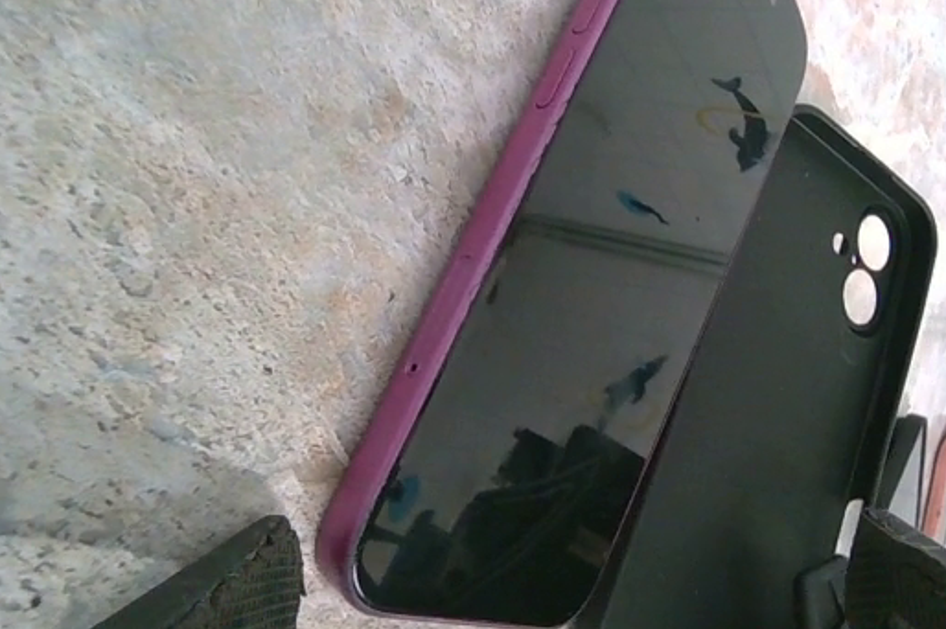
[request] Compute the distance along the gripper's forward axis from the finger tips to the empty black phone case at (x=768, y=449). Give it in mm. A rough figure will do.
[reply] 82 millimetres
[request] I need to line up with the empty black phone case at (x=768, y=449). How far sideways in mm? A rough figure will do.
[reply] right: 53 millimetres
